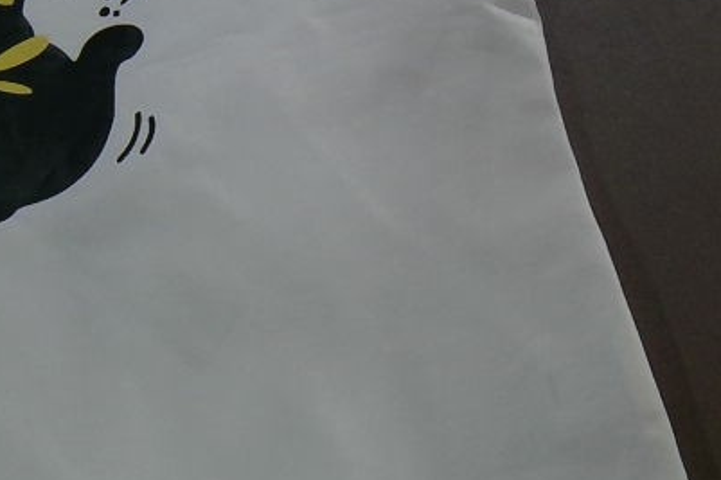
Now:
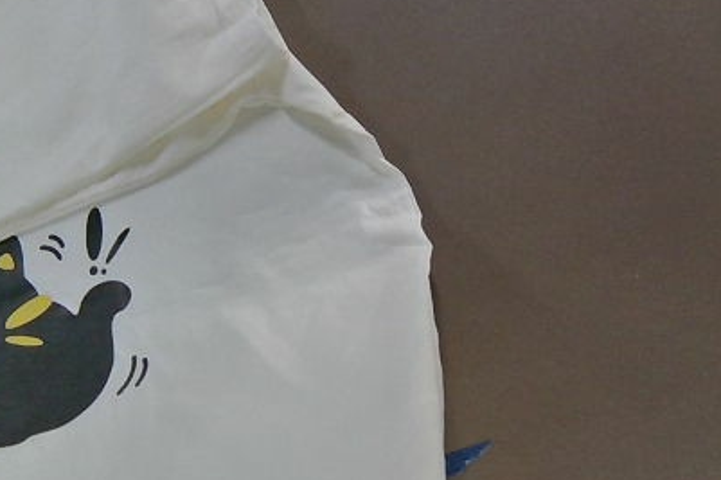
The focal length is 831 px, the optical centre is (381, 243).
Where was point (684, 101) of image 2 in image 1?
out of view
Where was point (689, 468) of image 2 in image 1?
out of view
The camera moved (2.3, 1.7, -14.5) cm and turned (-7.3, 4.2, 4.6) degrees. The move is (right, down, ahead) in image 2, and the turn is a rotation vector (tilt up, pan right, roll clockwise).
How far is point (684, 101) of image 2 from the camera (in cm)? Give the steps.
In image 1: out of view, so can't triangulate
Depth by eye ≈ 39.6 cm
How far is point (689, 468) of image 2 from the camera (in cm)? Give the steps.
In image 1: out of view, so can't triangulate
Depth by eye ≈ 37.1 cm
